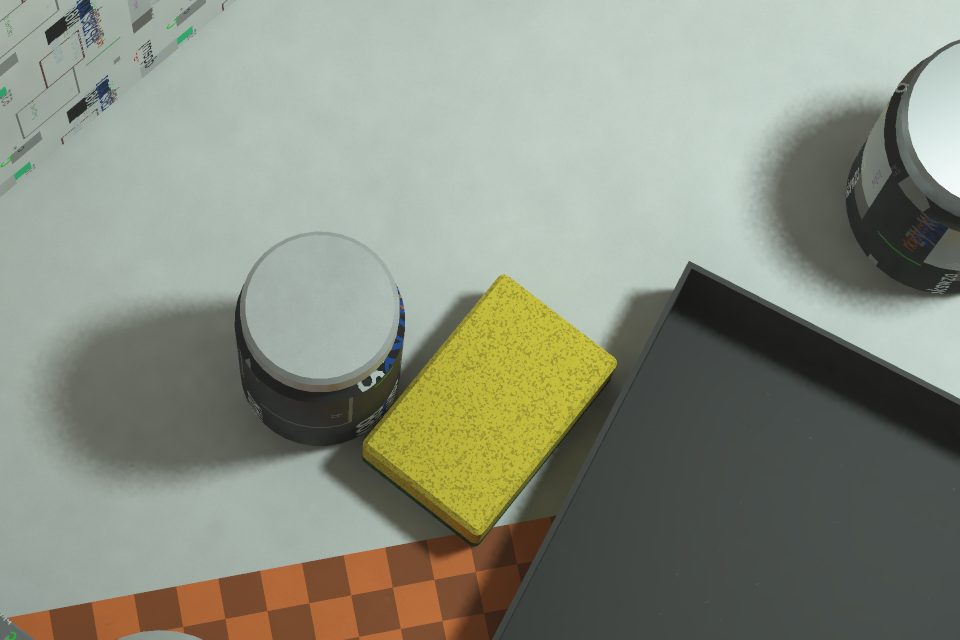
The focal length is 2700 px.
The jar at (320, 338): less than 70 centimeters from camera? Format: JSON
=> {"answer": false}
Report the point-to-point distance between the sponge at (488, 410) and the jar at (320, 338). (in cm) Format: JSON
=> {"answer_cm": 9.8}
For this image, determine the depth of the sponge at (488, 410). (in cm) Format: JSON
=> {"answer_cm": 106.9}
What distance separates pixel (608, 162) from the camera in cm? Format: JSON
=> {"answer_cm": 112.8}
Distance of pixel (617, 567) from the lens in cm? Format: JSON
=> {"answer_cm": 107.9}
